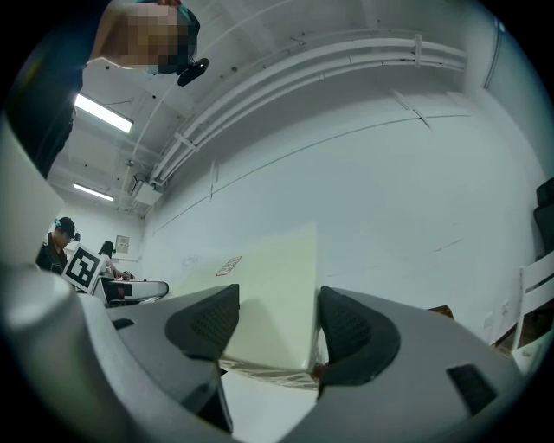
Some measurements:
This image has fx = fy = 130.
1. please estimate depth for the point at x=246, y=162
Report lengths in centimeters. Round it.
145 centimeters.
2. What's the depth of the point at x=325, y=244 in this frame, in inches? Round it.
33 inches.
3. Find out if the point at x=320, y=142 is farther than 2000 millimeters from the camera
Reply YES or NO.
NO.
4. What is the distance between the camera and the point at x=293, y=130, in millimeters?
1239 millimeters.
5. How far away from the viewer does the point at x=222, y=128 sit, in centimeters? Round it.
131 centimeters.
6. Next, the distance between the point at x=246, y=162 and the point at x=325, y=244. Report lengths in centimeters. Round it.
126 centimeters.
